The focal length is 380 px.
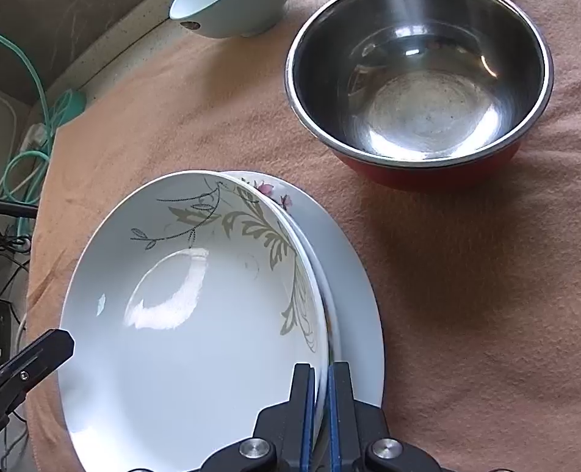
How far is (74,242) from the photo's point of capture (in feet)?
1.062

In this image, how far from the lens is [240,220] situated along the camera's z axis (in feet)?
0.566

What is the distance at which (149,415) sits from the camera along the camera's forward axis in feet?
0.572

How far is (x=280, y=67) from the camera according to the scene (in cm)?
24.6

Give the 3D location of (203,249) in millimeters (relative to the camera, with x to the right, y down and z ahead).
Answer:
(-44, 6, 190)

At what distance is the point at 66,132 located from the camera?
1.410 feet

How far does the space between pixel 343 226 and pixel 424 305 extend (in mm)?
57

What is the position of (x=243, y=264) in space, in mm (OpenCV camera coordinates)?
(-22, 13, 173)

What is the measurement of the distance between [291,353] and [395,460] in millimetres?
84

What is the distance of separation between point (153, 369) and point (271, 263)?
0.298 feet

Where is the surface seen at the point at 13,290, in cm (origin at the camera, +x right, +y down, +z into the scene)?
(-44.5, 7.2, 48.0)

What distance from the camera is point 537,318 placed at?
0.129 metres

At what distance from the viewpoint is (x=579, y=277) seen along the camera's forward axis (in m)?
0.124

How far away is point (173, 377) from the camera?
176 millimetres

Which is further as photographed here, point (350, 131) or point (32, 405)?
point (32, 405)

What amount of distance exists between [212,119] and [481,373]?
0.771ft

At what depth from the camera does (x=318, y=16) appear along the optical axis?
157 mm

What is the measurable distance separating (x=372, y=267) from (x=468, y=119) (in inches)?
3.30

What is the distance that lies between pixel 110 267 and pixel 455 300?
0.189 meters

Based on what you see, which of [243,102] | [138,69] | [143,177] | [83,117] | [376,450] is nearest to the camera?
[376,450]

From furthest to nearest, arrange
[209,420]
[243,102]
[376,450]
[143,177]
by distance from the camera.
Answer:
[143,177]
[243,102]
[209,420]
[376,450]

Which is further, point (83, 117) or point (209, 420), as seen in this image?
point (83, 117)
